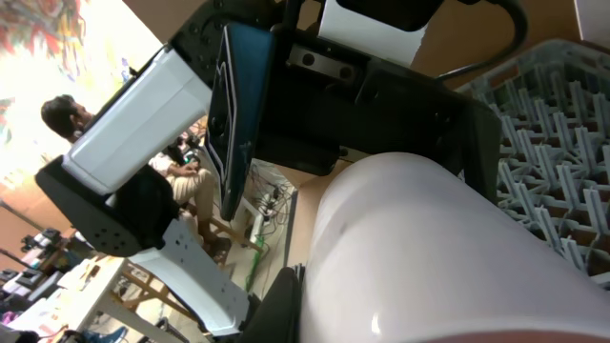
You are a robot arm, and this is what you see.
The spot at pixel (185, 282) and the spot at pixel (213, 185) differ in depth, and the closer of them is the spot at pixel (185, 282).
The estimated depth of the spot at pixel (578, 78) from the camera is 55.9 cm.
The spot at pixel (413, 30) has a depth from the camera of 14.2 cm.
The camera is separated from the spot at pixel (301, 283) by 8.1 cm.
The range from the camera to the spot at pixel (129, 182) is 34.3 cm.
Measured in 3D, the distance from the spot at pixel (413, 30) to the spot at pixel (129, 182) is 32.6 cm.
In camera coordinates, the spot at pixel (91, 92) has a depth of 306.9 cm.
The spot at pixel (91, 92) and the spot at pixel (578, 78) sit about 367.8 cm from each other.
